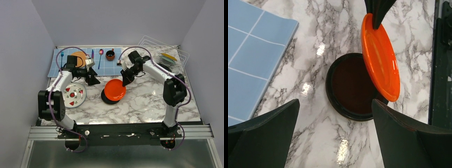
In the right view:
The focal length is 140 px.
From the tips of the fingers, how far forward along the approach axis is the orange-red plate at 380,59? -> 11.8 cm
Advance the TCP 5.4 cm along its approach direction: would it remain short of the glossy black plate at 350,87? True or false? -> true
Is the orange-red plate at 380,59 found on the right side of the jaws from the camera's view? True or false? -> true
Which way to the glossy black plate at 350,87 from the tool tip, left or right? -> right
